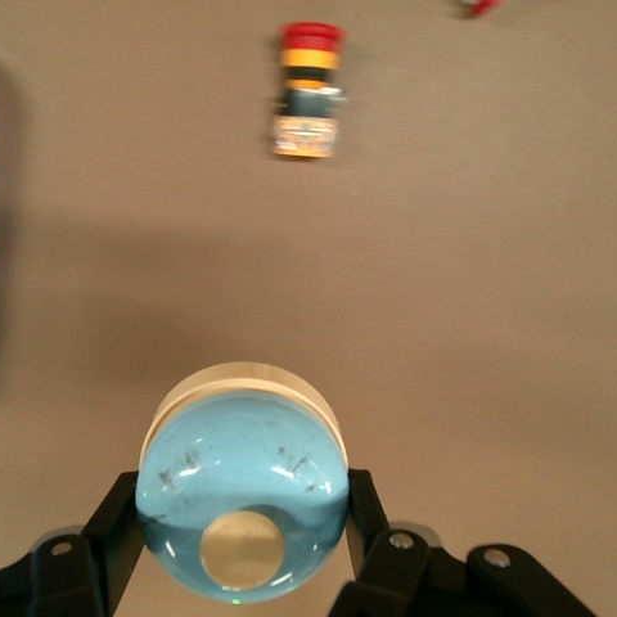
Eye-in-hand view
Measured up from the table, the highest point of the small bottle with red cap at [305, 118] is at 3 centimetres.
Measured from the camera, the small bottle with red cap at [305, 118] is 31 centimetres away.
